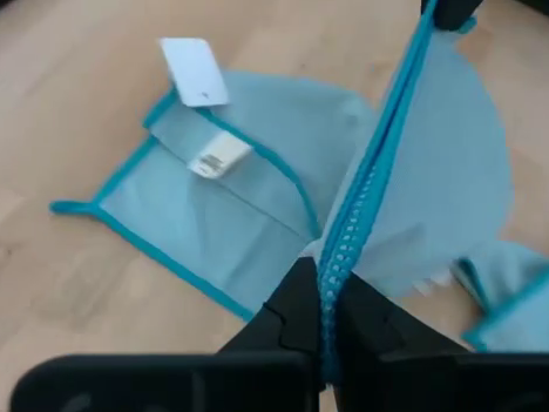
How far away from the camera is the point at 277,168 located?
26.2 cm

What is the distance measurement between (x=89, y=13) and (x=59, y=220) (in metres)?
0.162

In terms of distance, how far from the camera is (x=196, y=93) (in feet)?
0.887

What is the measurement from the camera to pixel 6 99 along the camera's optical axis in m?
0.249

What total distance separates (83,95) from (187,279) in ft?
0.476

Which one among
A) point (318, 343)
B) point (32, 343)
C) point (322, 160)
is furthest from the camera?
point (322, 160)

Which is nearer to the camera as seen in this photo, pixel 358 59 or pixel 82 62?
pixel 82 62

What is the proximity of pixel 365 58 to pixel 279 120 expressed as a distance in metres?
0.099

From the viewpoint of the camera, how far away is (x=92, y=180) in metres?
0.239

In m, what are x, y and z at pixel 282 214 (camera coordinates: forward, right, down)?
(0.250, 0.005, 0.005)

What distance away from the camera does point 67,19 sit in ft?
0.916

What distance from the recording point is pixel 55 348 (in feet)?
0.664

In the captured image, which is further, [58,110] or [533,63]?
[533,63]

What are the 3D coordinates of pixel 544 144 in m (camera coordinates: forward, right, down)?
(0.310, 0.226, -0.051)

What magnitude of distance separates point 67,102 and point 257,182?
0.450ft

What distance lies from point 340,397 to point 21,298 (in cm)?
20.0

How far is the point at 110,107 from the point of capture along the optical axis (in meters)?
0.259

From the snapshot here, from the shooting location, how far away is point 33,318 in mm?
206

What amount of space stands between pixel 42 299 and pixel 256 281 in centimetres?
11.9

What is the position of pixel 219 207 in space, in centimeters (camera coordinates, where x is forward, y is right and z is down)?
(24.5, -3.5, 0.1)

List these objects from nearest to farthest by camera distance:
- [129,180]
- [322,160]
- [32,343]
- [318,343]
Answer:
[318,343] → [32,343] → [129,180] → [322,160]

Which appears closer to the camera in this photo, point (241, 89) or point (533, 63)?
point (241, 89)

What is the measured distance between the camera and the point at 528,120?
1.041 feet
